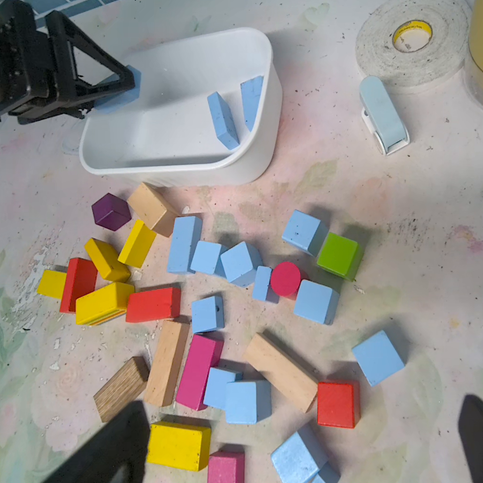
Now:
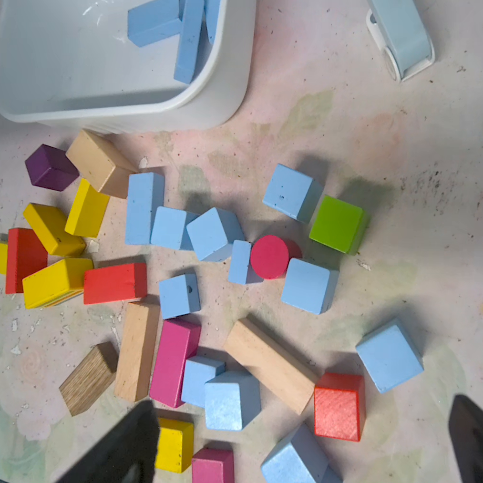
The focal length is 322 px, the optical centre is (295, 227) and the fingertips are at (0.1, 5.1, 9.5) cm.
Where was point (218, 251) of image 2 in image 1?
[245, 275]
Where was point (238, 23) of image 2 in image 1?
[271, 111]
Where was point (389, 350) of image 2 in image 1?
[377, 351]
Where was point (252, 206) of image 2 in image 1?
[272, 243]
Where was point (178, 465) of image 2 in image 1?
[195, 463]
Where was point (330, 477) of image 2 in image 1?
[329, 469]
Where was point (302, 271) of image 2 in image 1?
[310, 289]
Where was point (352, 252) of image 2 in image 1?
[350, 278]
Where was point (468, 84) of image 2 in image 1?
[435, 158]
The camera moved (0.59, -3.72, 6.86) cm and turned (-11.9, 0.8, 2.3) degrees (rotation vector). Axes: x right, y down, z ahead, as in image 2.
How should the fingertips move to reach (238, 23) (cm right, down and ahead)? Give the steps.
Match in image 1: (271, 111)
Lens distortion: small
Corrected for the turn = (271, 111) rotated by (11.9, -0.8, -2.3) degrees = (257, 29)
Shift in x = 257 - 238 = 19 px
Pixels from centre = 257 - 295 = -38 px
Depth = (focal length · move right - pixels from centre · move ahead) / shift = (322 · 0.59 - (-38) · 6.86) / 19 = (189.98 - (-260.68)) / 19 = 450.66 / 19 = 23.7 cm
Right of the camera ≈ -4.2 cm
Down from the camera ≈ -14.0 cm
From the fingertips = (right, down, depth) - fingertips = (-4.2, -14.0, 23.7) - (0.1, 5.1, 9.5) = (-4.3, -19.1, 14.2) cm
Is that point where the fingertips would close? no
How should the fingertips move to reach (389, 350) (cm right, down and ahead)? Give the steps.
Match in image 1: (377, 351)
Lens distortion: small
Corrected for the turn = (377, 351) rotated by (11.9, -0.8, -2.3) degrees = (371, 276)
Shift in y = 276 - 350 = -74 px
Pixels from centre = 276 - 227 = 49 px
Depth = (focal length · move down - pixels from centre · move ahead) / shift = (322 · (-3.72) - 49 · 6.86) / (-74) = (-1197.84 - 336.14) / (-74) = -1533.98 / (-74) = 20.7 cm
Right of the camera ≈ 6.0 cm
Down from the camera ≈ 7.4 cm
From the fingertips = (right, down, depth) - fingertips = (6.0, 7.4, 20.7) - (0.1, 5.1, 9.5) = (5.9, 2.3, 11.2) cm
Is that point where the fingertips would close? no
